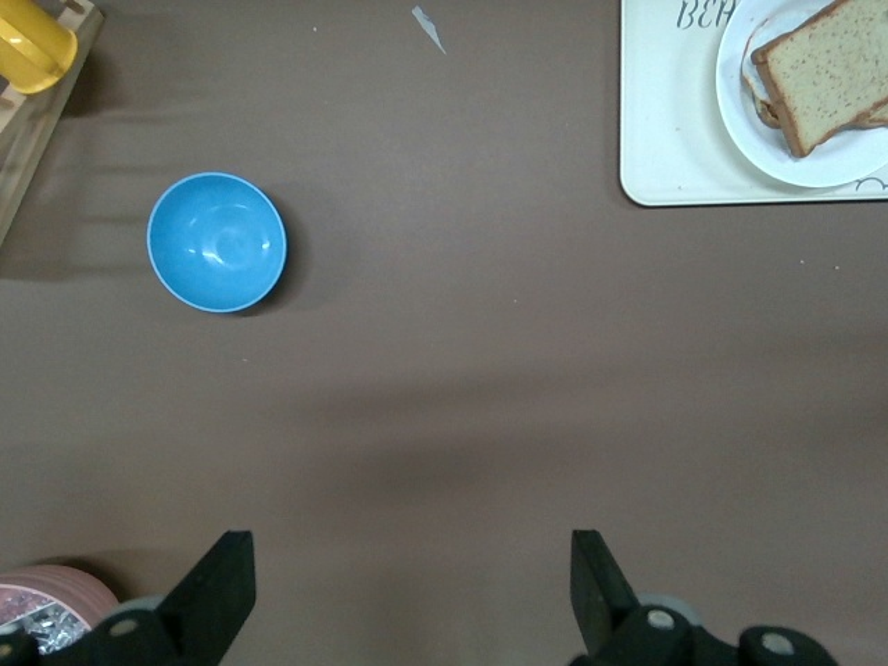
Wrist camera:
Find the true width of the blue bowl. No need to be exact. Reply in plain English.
Around 13 centimetres across.
